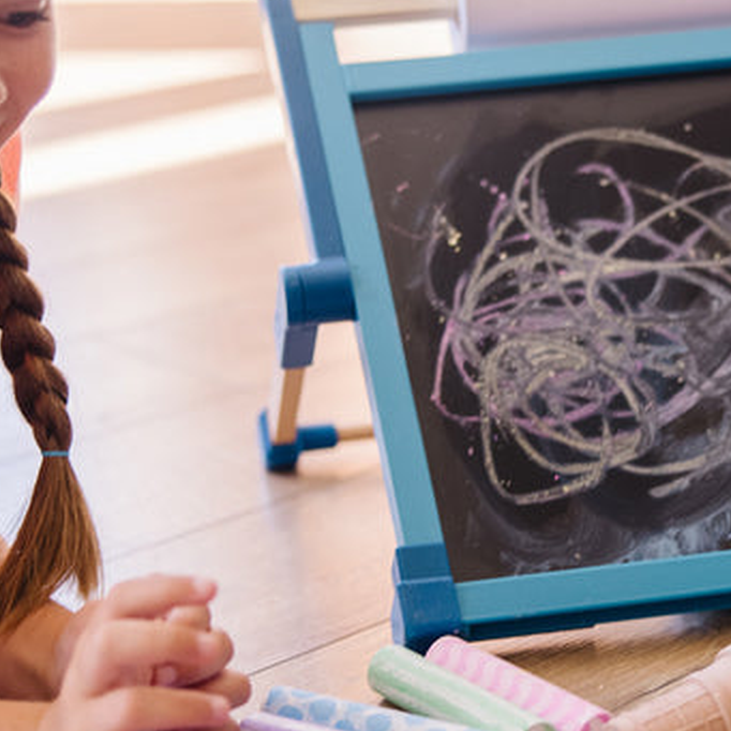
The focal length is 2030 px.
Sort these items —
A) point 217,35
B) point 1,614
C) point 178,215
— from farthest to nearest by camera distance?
point 217,35
point 178,215
point 1,614

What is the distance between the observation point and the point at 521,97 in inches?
46.6

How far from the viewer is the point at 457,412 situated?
1080 mm

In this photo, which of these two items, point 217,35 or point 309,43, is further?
point 217,35

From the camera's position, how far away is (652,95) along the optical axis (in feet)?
3.92

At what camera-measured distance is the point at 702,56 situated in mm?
1198

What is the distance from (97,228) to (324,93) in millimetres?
834

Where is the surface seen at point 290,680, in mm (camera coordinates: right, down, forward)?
(-39, 162, 1049)

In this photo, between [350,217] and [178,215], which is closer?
[350,217]

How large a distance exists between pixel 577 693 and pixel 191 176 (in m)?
1.20

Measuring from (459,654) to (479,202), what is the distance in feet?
0.90

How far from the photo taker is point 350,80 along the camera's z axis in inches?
46.0

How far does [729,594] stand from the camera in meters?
1.05

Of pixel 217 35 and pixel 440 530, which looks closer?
pixel 440 530

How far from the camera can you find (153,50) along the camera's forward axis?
271cm

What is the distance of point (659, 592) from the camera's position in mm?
1040

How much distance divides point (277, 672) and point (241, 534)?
0.61 feet

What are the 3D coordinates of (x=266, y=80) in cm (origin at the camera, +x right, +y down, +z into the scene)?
(-12, -35, 252)

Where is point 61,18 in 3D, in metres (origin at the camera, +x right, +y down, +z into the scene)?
(-0.44, -0.51, 2.95)

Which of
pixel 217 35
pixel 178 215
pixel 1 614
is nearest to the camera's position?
pixel 1 614

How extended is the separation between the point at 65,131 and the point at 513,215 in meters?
1.28

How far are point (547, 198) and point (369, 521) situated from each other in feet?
0.76

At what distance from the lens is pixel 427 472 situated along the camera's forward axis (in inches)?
41.5
